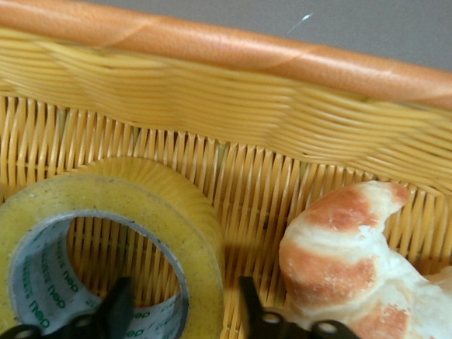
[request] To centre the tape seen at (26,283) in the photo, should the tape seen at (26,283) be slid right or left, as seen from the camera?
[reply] Right
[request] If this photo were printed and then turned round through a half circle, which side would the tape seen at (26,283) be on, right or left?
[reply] Right
